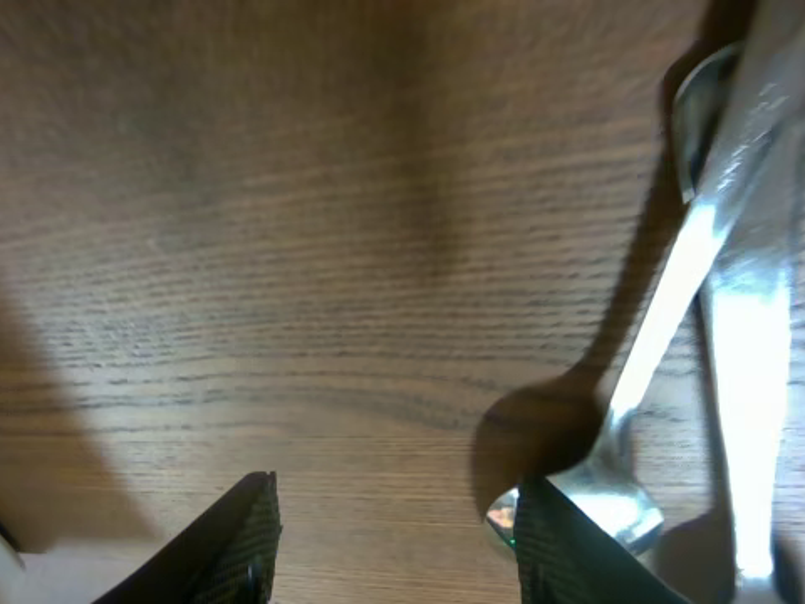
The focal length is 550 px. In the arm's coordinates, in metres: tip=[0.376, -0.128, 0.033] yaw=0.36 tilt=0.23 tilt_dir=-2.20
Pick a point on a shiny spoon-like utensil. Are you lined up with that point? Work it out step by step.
Shiny spoon-like utensil: at (795, 27)
Spot straight below the gripper: (426, 353)
Error right in the picture ~ 0.055 m
Error up in the picture ~ 0.071 m
Picture right, in the arm's axes = (cos(yaw), sin(yaw)) = (cos(0.36), sin(0.36)) = (0.936, 0.352)
Picture up, in the arm's axes = (-sin(yaw), cos(yaw)) = (-0.352, 0.936)
Move = error right * picture right + error up * picture up = 0.055 * (0.936, 0.352) + 0.071 * (-0.352, 0.936) = (0.026, 0.086) m
Goal = tip + move = (0.376, -0.128) + (0.026, 0.086) = (0.402, -0.042) m
Length of the move = sqrt(0.026**2 + 0.086**2) = 0.090 m
Lined up (within 0.02 m)? 0.090 >= 0.02, so no
